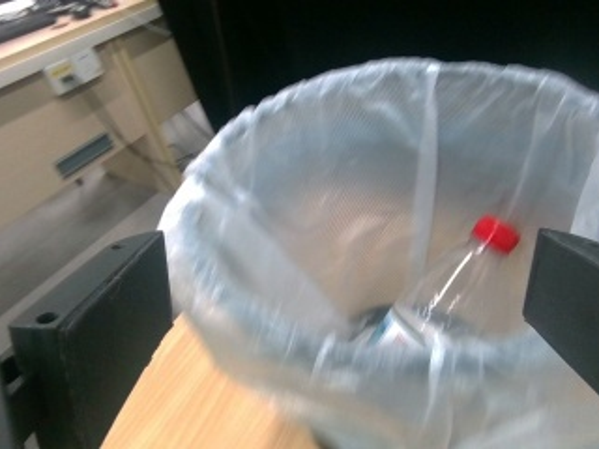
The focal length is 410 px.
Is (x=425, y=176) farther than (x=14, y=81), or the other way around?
(x=14, y=81)

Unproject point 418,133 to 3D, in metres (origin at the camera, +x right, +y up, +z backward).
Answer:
(0.090, 0.068, -0.304)

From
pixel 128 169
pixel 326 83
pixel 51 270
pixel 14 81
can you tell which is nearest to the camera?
pixel 326 83

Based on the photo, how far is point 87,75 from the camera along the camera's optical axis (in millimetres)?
1286

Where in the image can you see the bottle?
[446, 281]

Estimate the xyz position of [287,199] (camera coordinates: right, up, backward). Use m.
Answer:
(-0.009, 0.019, -0.311)

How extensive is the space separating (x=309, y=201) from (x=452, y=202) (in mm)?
119

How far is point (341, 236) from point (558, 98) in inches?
7.48

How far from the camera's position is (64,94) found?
126.1cm

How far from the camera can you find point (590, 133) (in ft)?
0.70

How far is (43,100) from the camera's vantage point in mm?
1223

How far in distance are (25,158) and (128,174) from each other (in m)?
0.65

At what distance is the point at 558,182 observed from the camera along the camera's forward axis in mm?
251

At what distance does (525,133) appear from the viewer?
260 mm

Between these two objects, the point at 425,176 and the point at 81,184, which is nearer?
the point at 425,176

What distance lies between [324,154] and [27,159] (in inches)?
50.12

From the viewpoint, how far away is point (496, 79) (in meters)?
0.26

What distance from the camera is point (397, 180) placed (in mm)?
336
